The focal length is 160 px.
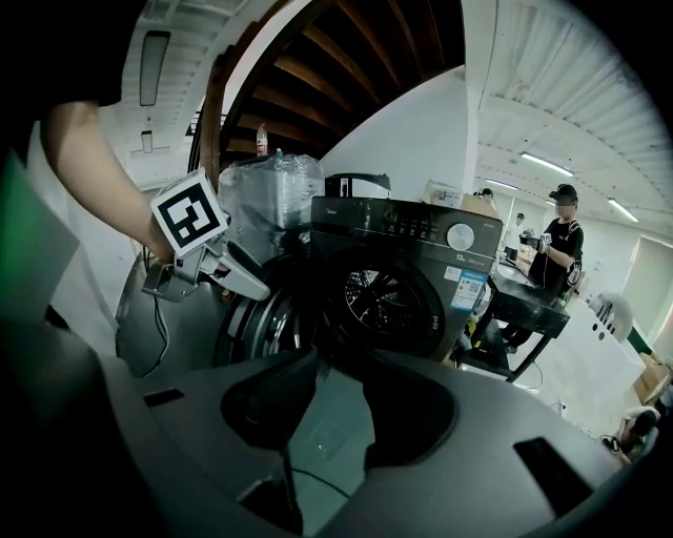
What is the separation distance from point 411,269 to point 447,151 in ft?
5.373

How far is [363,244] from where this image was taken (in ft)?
1.571

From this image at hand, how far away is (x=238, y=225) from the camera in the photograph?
2.742 feet

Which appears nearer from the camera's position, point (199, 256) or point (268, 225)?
point (199, 256)

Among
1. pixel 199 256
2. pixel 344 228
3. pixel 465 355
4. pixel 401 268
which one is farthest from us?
pixel 465 355

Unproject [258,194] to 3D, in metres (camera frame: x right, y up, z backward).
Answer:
(-0.432, 0.397, -0.735)

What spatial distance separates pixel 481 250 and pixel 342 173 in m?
1.357

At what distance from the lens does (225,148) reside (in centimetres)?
100.6

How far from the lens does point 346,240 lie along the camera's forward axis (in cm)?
51.1

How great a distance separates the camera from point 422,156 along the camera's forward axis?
51.04 inches

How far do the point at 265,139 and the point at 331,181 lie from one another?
73.2 cm

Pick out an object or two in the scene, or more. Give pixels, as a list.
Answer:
- door (253,314)

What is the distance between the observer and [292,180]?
0.765 m

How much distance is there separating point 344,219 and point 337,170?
5.475 feet

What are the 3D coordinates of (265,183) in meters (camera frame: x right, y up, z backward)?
(-0.380, 0.443, -0.705)

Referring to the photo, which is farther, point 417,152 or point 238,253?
point 417,152

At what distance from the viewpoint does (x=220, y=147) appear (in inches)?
39.39

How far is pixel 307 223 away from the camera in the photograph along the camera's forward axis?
0.939 metres
